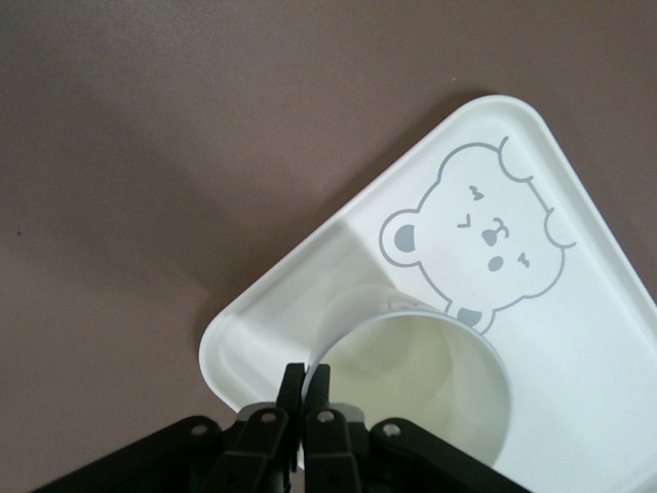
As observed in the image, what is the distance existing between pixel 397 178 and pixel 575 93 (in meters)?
0.107

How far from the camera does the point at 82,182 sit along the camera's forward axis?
19.2cm

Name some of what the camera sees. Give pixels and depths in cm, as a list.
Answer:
- tray (309,298): 21.4 cm
- cup wall (431,381): 19.4 cm

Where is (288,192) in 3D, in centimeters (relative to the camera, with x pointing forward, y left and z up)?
(20.5, 2.2, 3.0)

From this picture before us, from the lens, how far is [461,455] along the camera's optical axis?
0.331ft

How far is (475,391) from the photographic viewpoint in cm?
16.4

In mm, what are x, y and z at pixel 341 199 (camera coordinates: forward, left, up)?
(209, -5, 27)

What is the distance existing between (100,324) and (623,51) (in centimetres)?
31.2

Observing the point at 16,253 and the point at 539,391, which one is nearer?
the point at 16,253

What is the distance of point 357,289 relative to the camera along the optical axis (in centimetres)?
21.6

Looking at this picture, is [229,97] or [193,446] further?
[229,97]

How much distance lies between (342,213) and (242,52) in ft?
0.294

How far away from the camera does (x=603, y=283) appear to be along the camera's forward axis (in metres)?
0.236

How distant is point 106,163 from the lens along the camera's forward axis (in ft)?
0.627

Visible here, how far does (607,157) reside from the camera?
0.222 meters

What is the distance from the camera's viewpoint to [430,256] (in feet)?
0.716

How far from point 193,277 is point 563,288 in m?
0.212

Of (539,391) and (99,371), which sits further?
(539,391)
